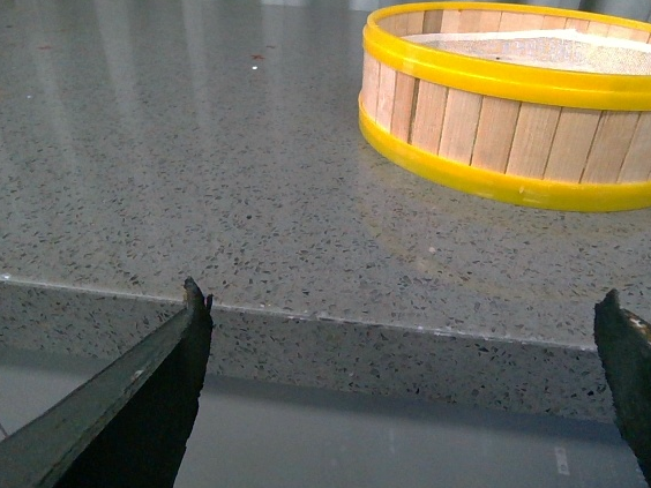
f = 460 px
(1) If we only count the gripper's forward direction, how far is the yellow-rimmed steamer basket at (543, 104) from the fingertips?
Options: 0.13 meters | 0.53 meters | 0.26 meters
Solution: 0.13 meters
(2) Give the lateral move that would center the gripper on the yellow-rimmed steamer basket at (543, 104).
Options: 0.07 meters to the right | 0.07 meters to the left
Solution: 0.07 meters to the right
